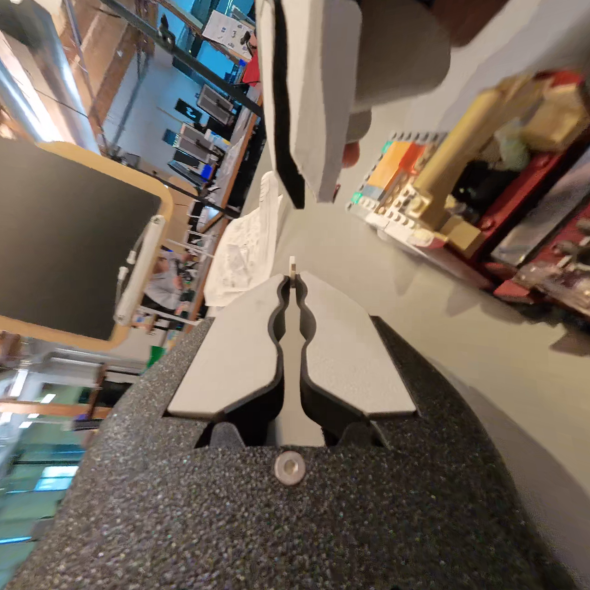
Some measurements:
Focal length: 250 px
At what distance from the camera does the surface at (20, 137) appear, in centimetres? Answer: It's 380.4 cm away.
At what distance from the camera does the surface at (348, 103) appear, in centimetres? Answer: It's 8.3 cm away.
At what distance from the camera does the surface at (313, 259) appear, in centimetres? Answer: It's 27.8 cm away.
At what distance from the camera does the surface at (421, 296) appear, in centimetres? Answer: It's 15.7 cm away.
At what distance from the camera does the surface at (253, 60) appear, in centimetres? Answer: It's 205.6 cm away.
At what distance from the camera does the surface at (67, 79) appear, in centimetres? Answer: It's 303.0 cm away.
